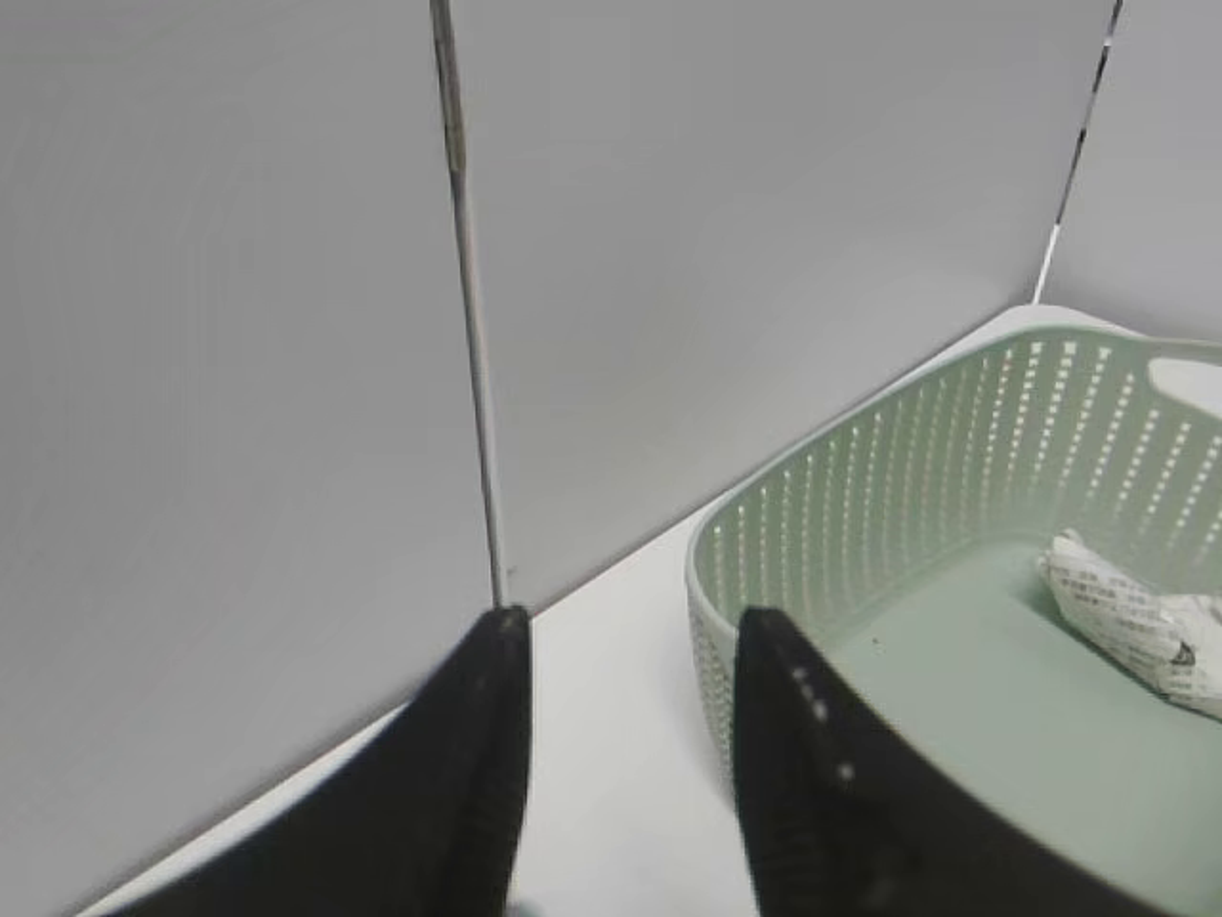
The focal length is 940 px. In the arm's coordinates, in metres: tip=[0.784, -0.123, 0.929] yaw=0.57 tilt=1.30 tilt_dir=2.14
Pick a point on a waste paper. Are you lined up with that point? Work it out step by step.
Waste paper: pixel (1125, 600)
Where the gripper would land if it went straight down: below the picture
Error right in the picture: about 0.216 m
Error up in the picture: about 0.205 m
Picture right, in the arm's axes = (cos(yaw), sin(yaw)) = (cos(0.57), sin(0.57)) = (0.842, 0.540)
Picture up, in the arm's axes = (-sin(yaw), cos(yaw)) = (-0.540, 0.842)
Move = error right * picture right + error up * picture up = 0.216 * (0.842, 0.540) + 0.205 * (-0.540, 0.842) = (0.071, 0.289) m
Target = tip + move = (0.784, -0.123) + (0.071, 0.289) = (0.855, 0.166) m
Distance to move = sqrt(0.071^2 + 0.289^2) = 0.298 m
Lined up (within 0.02 m)? 0.298 >= 0.02, so no
